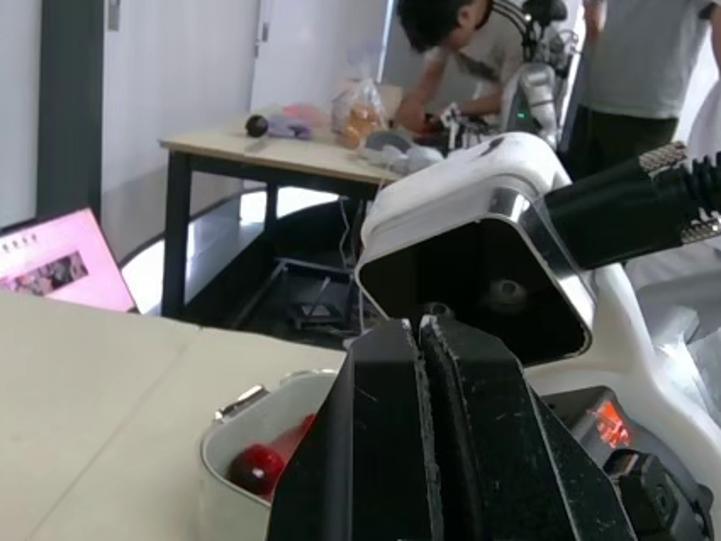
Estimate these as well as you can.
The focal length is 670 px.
**Question:** What's the z-distance of the colander at x=233, y=519 from the camera (millimeters)?
**Answer:** approximately 338 mm

**Question:** Can you tell how far the point at x=358, y=372 is from the camera (millimeters)?
**Answer:** approximately 75 mm

**Question:** what's the gap in depth from the point at x=586, y=536 to the point at x=426, y=200
Report lengths in millimeters.
**Answer:** approximately 76 mm

**Question:** Along the viewing direction, how far away is the point at x=584, y=228 (millimeters)?
**Answer:** approximately 125 mm

**Question:** how far away is the colander at x=233, y=519 from the point at x=586, y=536
Report lengths in millimeters.
**Answer:** approximately 309 mm

